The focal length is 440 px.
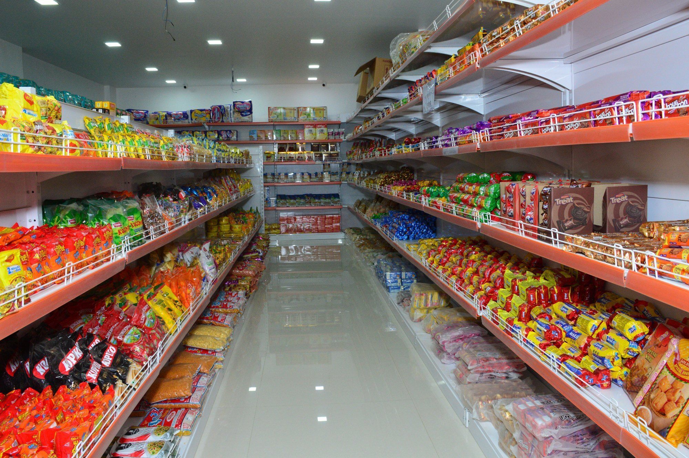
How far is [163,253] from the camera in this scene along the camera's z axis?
336cm

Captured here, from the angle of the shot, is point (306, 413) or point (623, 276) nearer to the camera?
point (623, 276)

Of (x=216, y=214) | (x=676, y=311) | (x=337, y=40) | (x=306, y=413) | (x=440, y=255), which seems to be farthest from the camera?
(x=337, y=40)

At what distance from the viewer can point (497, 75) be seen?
2.67m

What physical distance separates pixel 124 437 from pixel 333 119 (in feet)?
24.7

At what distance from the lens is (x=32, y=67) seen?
611 cm

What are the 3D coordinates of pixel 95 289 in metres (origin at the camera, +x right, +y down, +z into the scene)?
(-1.42, 0.35, 2.48)

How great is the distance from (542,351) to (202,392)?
1.90 meters

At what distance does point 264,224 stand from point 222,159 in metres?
3.69

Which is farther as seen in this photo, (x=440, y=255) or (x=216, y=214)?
(x=216, y=214)

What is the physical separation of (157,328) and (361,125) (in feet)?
17.6

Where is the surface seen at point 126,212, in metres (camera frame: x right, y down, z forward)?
(-1.17, -0.09, 2.33)

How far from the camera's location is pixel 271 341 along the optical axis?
145 inches

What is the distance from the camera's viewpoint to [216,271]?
3654mm

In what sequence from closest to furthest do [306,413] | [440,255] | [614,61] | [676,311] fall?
[676,311], [614,61], [306,413], [440,255]

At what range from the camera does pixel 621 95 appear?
147 centimetres

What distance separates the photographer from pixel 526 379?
249 cm

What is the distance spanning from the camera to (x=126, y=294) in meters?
2.37

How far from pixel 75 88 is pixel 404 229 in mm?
6185

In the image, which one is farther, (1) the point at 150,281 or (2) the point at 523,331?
(1) the point at 150,281

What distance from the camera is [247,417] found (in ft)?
8.38

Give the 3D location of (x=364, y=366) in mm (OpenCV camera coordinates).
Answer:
(148, 1005, 3199)

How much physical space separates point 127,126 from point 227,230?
2.81 metres
